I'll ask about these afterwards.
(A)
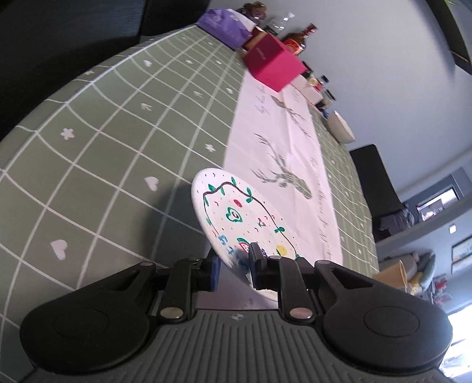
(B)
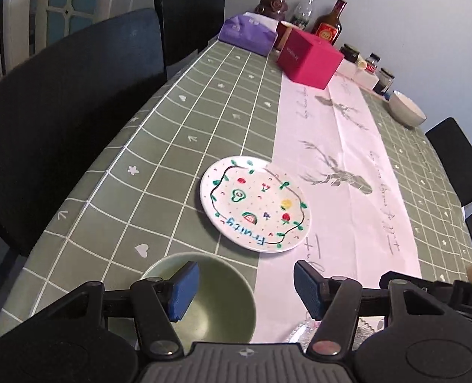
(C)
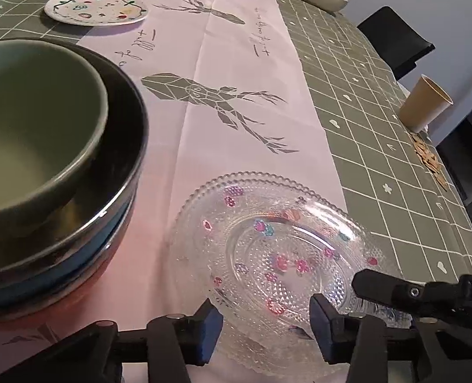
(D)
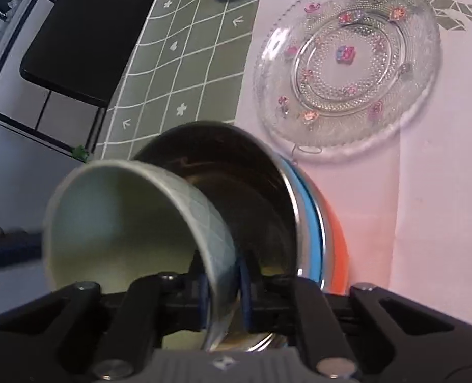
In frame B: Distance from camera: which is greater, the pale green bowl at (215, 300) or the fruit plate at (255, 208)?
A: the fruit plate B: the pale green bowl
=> A
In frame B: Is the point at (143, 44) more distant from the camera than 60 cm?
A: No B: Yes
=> A
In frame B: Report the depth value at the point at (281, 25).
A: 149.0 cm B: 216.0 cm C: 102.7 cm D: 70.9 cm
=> D
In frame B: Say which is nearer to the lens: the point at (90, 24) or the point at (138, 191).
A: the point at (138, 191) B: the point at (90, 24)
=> A
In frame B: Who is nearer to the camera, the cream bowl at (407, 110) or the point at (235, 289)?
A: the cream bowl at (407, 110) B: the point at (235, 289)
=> B
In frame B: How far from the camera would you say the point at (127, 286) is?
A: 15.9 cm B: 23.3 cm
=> B
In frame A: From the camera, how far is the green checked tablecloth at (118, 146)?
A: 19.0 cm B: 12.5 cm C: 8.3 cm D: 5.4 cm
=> A
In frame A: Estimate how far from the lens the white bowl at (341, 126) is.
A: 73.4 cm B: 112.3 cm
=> A
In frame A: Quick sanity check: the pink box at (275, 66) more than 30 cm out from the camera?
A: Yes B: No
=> A
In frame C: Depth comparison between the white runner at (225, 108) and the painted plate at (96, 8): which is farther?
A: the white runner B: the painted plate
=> B
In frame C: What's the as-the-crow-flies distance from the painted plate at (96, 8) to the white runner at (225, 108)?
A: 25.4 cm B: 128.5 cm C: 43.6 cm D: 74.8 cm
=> A
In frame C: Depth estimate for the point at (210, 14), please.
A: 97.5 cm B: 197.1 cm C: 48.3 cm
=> C
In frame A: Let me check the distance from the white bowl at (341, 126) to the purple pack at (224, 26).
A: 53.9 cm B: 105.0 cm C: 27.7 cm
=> A
